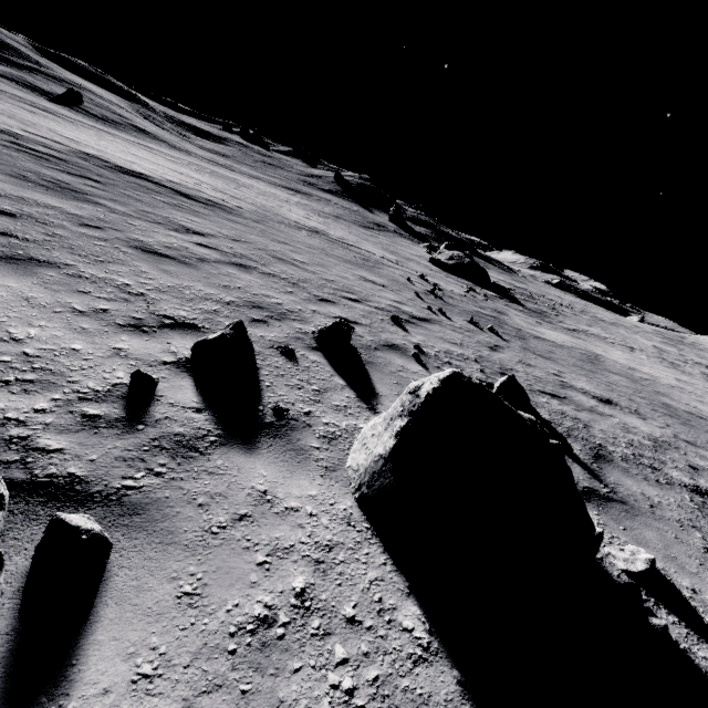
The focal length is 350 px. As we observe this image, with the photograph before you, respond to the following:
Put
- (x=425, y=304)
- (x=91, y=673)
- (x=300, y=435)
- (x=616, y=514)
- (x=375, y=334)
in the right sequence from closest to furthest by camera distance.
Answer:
(x=91, y=673), (x=300, y=435), (x=616, y=514), (x=375, y=334), (x=425, y=304)

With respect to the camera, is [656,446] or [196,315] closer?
[196,315]

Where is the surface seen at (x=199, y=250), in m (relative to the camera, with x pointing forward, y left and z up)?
(8.11, 3.54, 2.37)

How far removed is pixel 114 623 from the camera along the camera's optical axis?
169 cm

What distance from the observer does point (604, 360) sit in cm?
1681

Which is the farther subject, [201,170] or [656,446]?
[201,170]

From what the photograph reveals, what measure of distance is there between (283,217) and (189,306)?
656 inches

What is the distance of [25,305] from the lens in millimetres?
3719

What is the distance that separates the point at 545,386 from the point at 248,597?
8.70m

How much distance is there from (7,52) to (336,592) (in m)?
74.6

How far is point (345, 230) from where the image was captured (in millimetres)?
29203

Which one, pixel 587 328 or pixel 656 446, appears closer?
pixel 656 446

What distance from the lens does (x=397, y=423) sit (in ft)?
10.0

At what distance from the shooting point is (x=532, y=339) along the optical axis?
14672 mm

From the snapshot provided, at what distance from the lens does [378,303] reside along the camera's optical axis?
10094 millimetres

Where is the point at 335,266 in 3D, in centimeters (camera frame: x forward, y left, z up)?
(1277, 66, 317)

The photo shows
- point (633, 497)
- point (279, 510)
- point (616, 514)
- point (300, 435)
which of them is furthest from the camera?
point (633, 497)

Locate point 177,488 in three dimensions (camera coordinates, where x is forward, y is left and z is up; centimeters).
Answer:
(247, 123, -94)

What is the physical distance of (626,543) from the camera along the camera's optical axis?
4.04 metres

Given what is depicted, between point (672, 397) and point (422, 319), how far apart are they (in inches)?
460

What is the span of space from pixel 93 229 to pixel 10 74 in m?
46.4

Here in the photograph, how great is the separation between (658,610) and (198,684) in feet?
13.0

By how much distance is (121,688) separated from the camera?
1509 mm
